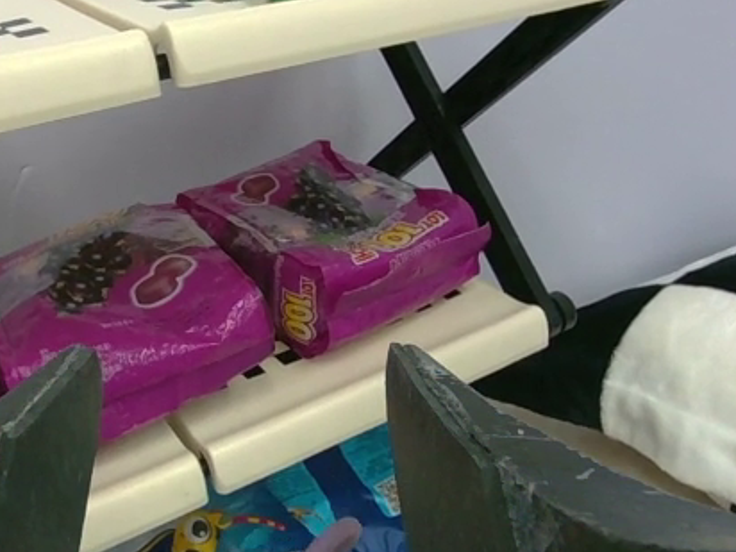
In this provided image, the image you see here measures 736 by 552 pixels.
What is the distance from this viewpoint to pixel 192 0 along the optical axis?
32.4 cm

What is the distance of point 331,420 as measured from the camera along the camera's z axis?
0.403m

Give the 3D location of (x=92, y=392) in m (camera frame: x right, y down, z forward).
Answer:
(-0.050, 0.021, 0.133)

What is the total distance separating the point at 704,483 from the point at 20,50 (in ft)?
1.752

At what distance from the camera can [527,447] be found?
99 mm

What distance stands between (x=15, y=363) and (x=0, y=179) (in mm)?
304

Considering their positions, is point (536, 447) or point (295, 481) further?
point (295, 481)

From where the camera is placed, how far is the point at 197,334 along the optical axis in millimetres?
361

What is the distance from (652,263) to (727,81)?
0.612ft

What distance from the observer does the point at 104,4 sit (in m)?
0.321

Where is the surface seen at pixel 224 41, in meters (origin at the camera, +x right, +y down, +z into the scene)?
(-0.052, -0.084, 0.272)

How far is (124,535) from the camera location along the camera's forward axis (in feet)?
1.123

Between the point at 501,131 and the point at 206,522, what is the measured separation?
0.420 m

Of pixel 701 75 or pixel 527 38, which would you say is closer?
pixel 527 38

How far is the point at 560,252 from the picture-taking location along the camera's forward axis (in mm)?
794

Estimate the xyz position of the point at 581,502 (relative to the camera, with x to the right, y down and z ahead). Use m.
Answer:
(0.020, 0.022, 0.080)

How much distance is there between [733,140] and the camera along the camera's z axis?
2.567 ft

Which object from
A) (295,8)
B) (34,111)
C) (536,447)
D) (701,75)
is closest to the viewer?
(536,447)

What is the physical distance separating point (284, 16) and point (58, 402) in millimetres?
213

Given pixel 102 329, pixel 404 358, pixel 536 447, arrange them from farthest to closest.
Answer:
pixel 102 329 > pixel 404 358 > pixel 536 447

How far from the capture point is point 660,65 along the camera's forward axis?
0.724 m

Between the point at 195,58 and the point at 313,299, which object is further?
the point at 313,299

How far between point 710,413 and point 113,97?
0.485 m
